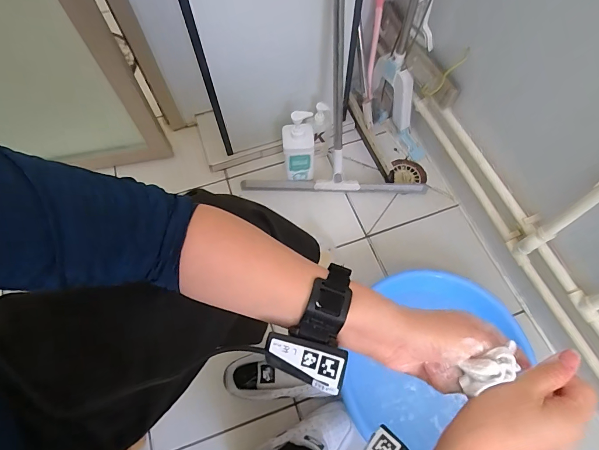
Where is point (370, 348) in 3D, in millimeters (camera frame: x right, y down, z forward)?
(63, 108, 306)

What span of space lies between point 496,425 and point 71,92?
1004mm

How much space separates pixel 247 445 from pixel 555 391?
0.59 metres

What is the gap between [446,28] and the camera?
0.75 m

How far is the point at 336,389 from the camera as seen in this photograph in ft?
0.92

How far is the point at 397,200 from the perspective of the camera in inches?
37.39

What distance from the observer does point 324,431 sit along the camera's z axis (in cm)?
66.6

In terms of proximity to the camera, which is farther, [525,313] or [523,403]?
[525,313]

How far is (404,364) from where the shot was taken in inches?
11.92

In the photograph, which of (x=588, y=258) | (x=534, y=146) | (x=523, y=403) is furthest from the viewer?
(x=534, y=146)

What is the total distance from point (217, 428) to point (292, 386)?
20.3cm

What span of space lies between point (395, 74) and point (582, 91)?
388mm

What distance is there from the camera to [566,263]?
0.65 metres

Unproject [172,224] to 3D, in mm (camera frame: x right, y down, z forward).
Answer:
(-102, -1, 280)

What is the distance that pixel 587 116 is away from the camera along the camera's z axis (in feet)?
2.40

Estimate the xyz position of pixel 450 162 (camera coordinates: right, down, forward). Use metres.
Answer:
(0.423, -0.174, 0.977)

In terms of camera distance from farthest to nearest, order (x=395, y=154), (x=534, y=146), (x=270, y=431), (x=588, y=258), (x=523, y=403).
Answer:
(x=395, y=154) → (x=534, y=146) → (x=270, y=431) → (x=588, y=258) → (x=523, y=403)

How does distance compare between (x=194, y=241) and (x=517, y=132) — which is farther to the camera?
(x=517, y=132)

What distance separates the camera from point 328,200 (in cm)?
94.9

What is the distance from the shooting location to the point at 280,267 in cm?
29.8

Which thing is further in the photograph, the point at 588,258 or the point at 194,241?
the point at 588,258

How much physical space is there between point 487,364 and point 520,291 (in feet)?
2.12

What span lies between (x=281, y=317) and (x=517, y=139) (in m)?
0.79
